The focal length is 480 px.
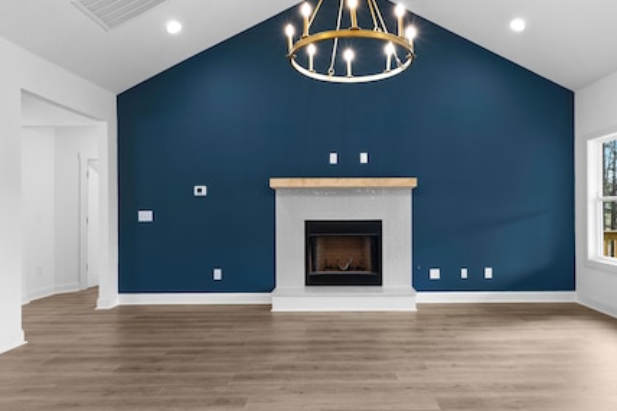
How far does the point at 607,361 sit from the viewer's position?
338cm

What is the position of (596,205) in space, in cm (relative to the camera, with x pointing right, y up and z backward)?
(344, 0, -544)

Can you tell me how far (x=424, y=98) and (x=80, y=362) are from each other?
15.2 feet

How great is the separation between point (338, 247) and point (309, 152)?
128cm

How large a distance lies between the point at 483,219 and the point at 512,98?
1569mm

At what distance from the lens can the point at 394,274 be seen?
586cm

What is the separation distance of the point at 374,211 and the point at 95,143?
171 inches

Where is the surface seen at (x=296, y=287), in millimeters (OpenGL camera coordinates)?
(-139, -1027, -5916)

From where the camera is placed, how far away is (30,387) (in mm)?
3172

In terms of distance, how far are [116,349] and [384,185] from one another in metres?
3.32

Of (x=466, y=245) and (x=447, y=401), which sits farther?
(x=466, y=245)

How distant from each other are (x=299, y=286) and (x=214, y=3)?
3355 millimetres

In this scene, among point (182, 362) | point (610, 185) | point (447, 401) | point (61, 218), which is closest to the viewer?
point (447, 401)

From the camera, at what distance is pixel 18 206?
4.27m

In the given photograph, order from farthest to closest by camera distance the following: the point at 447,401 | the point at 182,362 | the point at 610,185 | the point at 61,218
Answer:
the point at 61,218 > the point at 610,185 > the point at 182,362 > the point at 447,401

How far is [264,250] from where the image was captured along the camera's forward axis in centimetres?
601

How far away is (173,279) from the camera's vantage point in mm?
6064

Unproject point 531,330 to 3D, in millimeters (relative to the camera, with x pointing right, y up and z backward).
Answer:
(2113, -1189, -4331)

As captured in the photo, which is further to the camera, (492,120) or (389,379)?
(492,120)

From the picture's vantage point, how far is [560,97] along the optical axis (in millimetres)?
5830

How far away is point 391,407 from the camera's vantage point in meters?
2.65

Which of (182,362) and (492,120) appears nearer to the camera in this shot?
(182,362)

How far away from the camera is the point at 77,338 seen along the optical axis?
4477 millimetres
